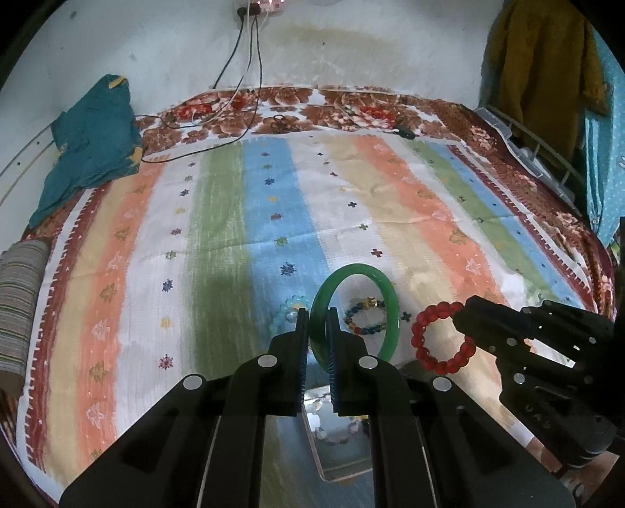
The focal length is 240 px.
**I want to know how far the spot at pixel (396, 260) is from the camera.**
0.376 m

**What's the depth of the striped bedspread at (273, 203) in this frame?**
0.444 m

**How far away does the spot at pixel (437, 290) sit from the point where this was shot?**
0.347 m

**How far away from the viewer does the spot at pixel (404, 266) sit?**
0.370 m

